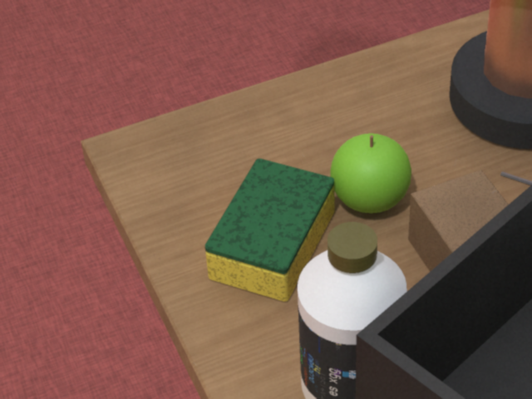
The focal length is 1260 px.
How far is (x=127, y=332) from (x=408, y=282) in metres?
0.99

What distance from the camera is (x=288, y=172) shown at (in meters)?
0.94

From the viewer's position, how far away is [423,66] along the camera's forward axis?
107.9cm

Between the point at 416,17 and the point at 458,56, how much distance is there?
1.32 m

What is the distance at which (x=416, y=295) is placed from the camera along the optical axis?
752 mm

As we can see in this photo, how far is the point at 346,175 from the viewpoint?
3.055 ft

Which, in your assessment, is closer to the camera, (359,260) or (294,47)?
(359,260)

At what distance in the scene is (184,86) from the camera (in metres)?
2.22

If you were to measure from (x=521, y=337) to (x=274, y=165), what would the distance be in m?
0.22

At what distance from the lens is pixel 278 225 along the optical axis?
35.76 inches

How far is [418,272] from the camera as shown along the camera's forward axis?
0.92 m

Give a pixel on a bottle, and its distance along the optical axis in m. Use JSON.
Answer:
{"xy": [342, 307], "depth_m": 0.760}

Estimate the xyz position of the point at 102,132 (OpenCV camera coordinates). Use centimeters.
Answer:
(-27.9, -11.4, 215.2)

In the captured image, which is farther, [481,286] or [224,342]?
[224,342]

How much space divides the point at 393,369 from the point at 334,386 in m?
0.09

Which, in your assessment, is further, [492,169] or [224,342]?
[492,169]

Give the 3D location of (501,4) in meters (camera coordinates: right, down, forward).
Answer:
(0.177, -0.147, 0.949)

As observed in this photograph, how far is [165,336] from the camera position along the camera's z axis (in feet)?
6.04
